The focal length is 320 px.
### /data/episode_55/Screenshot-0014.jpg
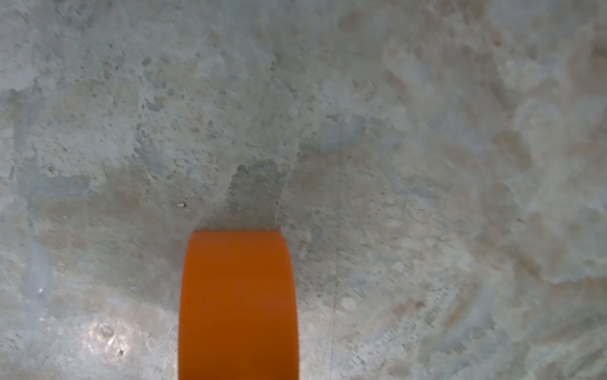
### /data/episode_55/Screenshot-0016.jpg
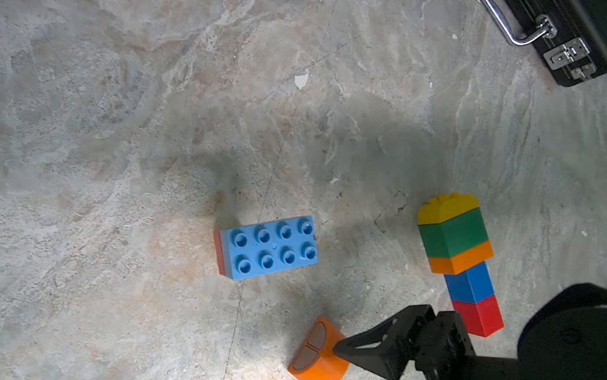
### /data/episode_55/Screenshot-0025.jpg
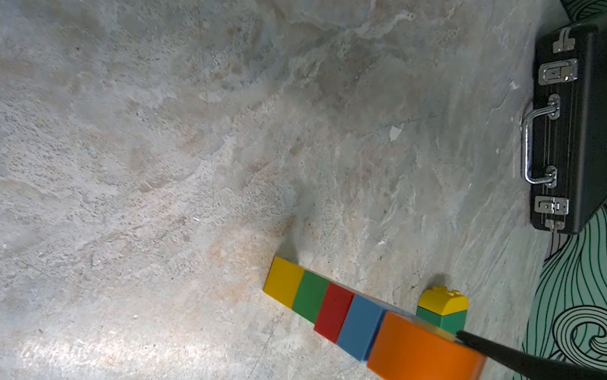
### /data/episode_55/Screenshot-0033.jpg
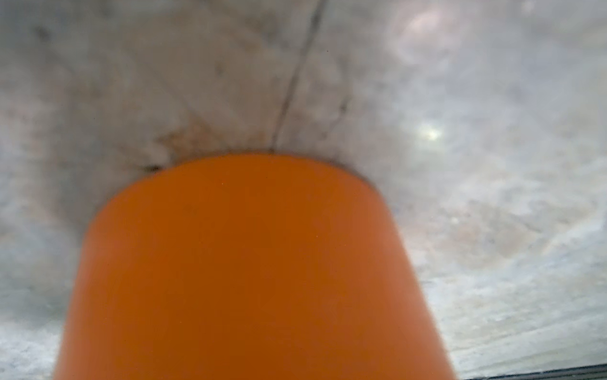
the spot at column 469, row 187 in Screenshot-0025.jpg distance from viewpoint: 0.504 m
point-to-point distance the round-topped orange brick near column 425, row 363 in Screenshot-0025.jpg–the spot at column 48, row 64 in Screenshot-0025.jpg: 0.253 m
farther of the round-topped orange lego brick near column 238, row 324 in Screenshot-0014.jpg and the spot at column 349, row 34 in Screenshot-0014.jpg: the spot at column 349, row 34 in Screenshot-0014.jpg
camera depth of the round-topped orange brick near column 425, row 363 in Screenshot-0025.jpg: 0.172 m
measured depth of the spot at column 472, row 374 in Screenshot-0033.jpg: 0.213 m
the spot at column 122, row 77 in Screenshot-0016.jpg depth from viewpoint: 0.295 m
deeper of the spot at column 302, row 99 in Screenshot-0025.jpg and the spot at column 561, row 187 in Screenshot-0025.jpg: the spot at column 561, row 187 in Screenshot-0025.jpg
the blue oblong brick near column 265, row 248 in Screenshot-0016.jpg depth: 0.213 m
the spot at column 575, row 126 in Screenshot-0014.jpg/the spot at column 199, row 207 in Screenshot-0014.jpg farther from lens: the spot at column 575, row 126 in Screenshot-0014.jpg
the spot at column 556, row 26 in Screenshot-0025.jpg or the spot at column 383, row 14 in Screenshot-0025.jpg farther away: the spot at column 556, row 26 in Screenshot-0025.jpg
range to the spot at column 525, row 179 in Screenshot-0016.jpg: 0.529 m
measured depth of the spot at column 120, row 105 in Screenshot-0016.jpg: 0.290 m
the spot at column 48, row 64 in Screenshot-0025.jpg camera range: 0.164 m
